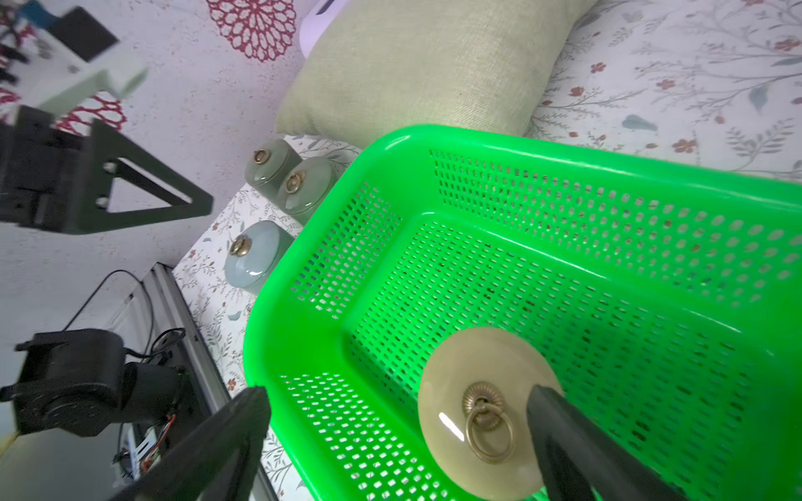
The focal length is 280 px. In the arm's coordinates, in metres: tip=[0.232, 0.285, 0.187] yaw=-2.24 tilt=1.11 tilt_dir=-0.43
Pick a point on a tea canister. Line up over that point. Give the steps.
Tea canister: at (486, 412)
Where the gripper would land: (458, 421)
Error right in the picture ≈ 0.015 m
Error up in the picture ≈ 0.003 m
Picture right, in the arm's axes = (cos(yaw), sin(yaw)) = (cos(-2.24), sin(-2.24)) = (-0.620, -0.784)
Picture up, in the arm's axes = (-sin(yaw), cos(yaw)) = (0.784, -0.620)
Move = error right × picture right + error up × picture up = 0.015 × (-0.620, -0.784) + 0.003 × (0.784, -0.620) = (-0.007, -0.014) m
Target = tip + move = (0.232, 0.285) + (-0.007, -0.014) = (0.225, 0.271) m
Distance to move = √((-0.007)² + (-0.014)²) = 0.016 m
Lined up before moving (within 0.02 m)? 0.016 < 0.02, so yes
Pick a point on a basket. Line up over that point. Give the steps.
Basket: at (521, 145)
Where the gripper would land: (458, 421)
Error right in the picture ≈ 0.070 m
Error up in the picture ≈ 0.171 m
Picture right, in the arm's axes = (cos(yaw), sin(yaw)) = (cos(-2.24), sin(-2.24)) = (-0.620, -0.784)
Picture up, in the arm's axes = (-sin(yaw), cos(yaw)) = (0.784, -0.620)
Move = error right × picture right + error up × picture up = 0.070 × (-0.620, -0.784) + 0.171 × (0.784, -0.620) = (0.091, -0.161) m
Target = tip + move = (0.232, 0.285) + (0.091, -0.161) = (0.323, 0.124) m
Distance to move = √(0.091² + (-0.161)²) = 0.185 m
Lined up before moving (within 0.02 m)? 0.185 ≥ 0.02, so no
